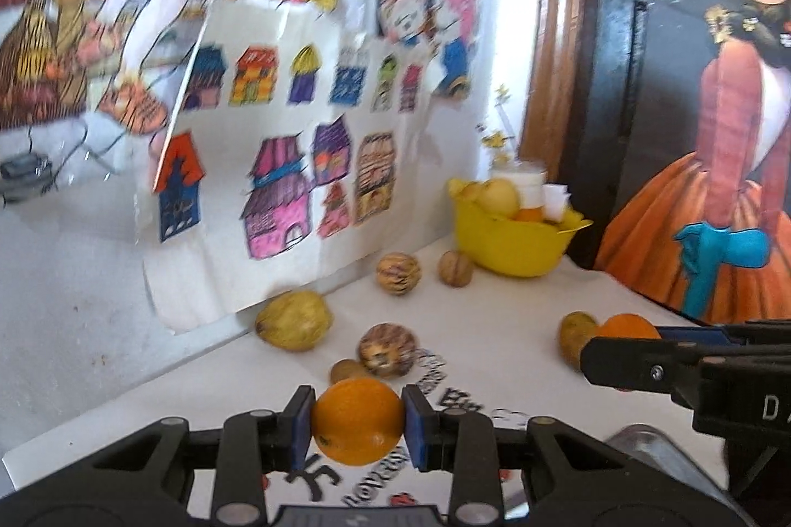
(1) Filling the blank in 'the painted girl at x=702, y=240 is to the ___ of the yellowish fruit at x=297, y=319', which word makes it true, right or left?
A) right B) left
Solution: A
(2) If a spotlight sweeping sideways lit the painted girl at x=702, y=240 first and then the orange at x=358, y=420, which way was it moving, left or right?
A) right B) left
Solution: B
